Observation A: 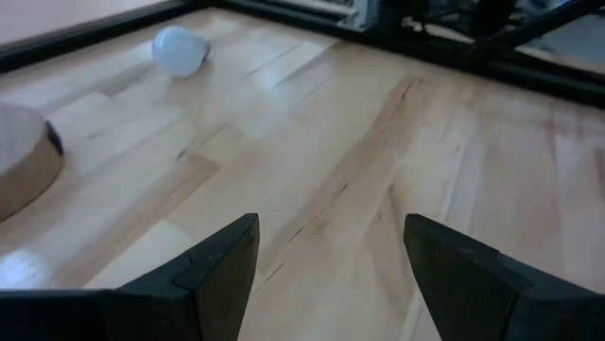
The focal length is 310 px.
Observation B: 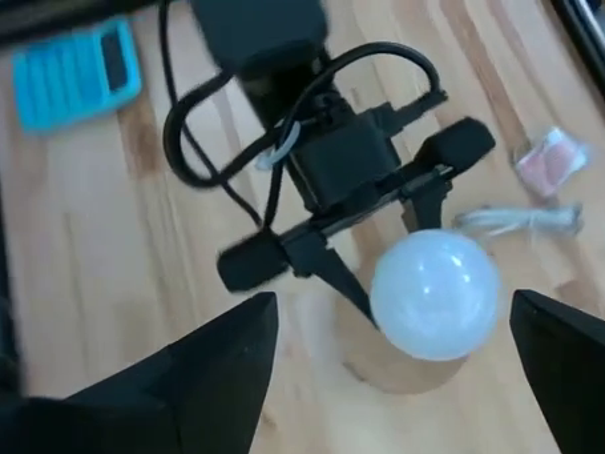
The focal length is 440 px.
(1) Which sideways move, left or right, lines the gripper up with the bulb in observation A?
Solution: left
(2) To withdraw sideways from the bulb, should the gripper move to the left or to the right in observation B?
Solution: left
